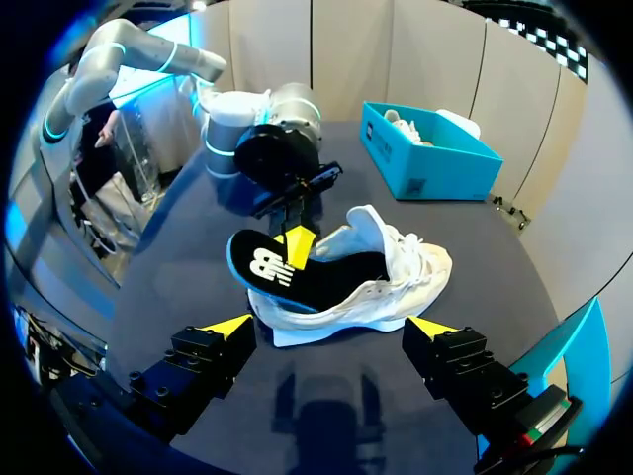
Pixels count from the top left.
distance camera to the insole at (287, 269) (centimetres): 19
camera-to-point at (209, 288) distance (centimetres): 30
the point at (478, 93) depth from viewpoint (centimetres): 110
